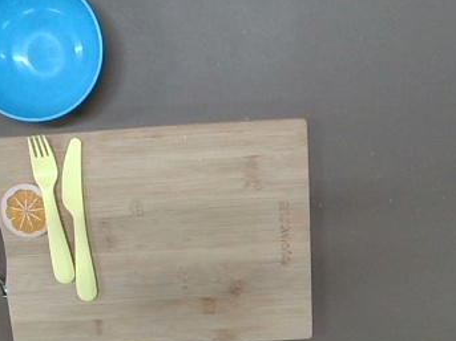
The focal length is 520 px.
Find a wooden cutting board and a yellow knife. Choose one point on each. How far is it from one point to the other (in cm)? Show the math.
Wooden cutting board: pixel (201, 235), depth ~ 53.7 cm
Yellow knife: pixel (80, 219), depth ~ 53.6 cm
Gap in the image plane ~ 12.7 cm
Depth gap = 53.7 - 53.6 = 0.1 cm
Total distance = sqrt(gap in the image plane**2 + depth gap**2) = sqrt(12.7**2 + 0.1**2) = 12.7 cm
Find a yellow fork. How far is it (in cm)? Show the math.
Pixel: (52, 208)
Opposite edges: (38, 136), (67, 282)
Size in the image = sqrt((67 - 38)**2 + (282 - 136)**2) = 149 px
Real size ~ 15.5 cm
Depth = focal length * real size / size in the image = 520 * 15.5 / 149 = 54.1 cm
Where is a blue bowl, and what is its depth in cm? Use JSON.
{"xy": [32, 45], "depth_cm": 50.8}
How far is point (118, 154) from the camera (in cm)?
52.5
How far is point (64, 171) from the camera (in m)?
0.527
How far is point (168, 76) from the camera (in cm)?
52.3
